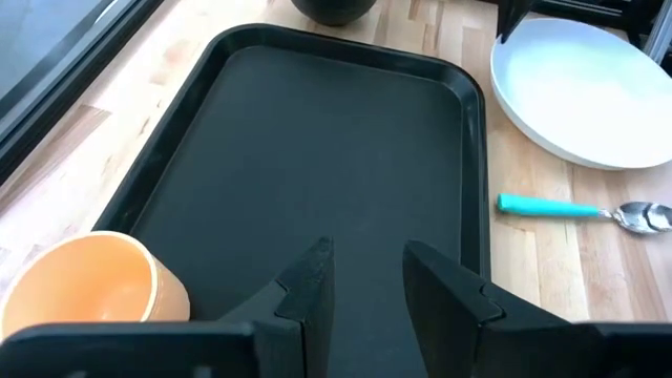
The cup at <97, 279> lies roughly 23 centimeters from the fingertips.
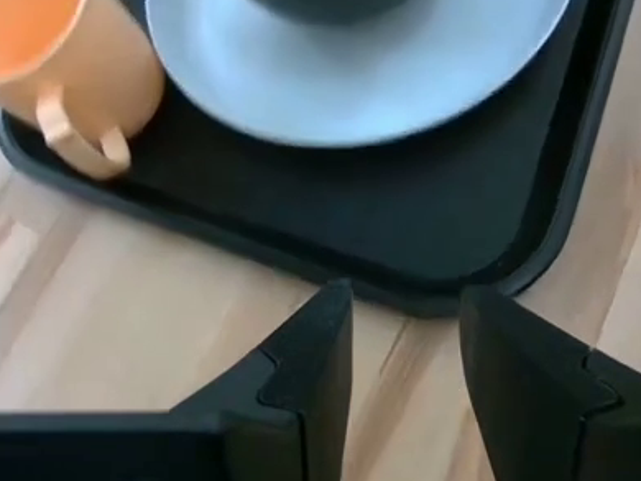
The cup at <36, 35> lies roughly 29 centimeters from the fingertips.
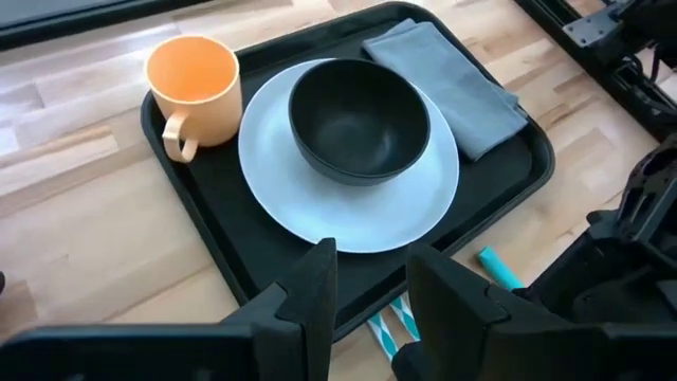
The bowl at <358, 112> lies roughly 34 centimeters from the fingertips.
